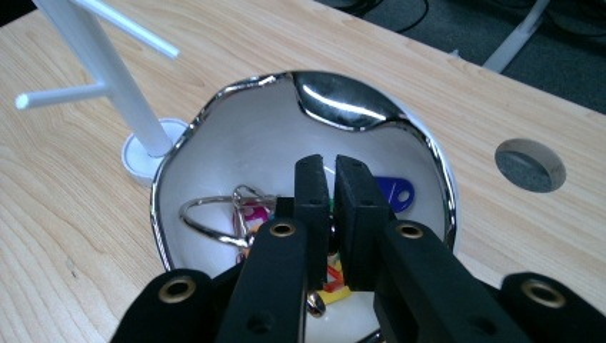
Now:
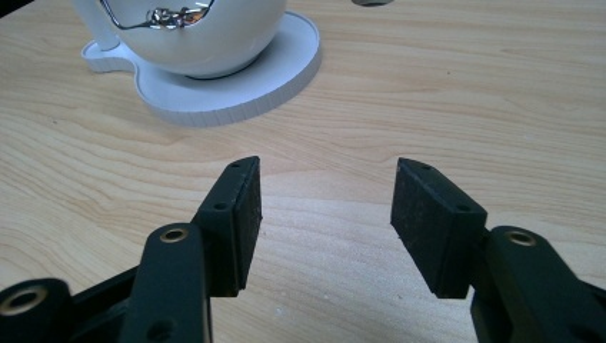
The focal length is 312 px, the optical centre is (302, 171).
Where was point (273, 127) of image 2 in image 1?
out of view
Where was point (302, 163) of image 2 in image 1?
out of view
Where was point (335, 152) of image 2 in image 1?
out of view
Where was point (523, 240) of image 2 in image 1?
on the gripper
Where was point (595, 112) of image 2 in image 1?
out of view
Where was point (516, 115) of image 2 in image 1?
out of view
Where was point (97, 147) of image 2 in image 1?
out of view
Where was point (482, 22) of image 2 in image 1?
out of view
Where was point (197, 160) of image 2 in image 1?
out of view
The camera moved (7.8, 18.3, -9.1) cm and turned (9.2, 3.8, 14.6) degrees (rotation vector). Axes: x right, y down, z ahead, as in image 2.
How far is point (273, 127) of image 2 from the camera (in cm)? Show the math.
Same point in image 1: out of view, so can't triangulate
Estimated depth ~ 22.6 cm
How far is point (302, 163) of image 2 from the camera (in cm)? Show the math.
Same point in image 1: out of view, so can't triangulate
Estimated depth ~ 20.1 cm
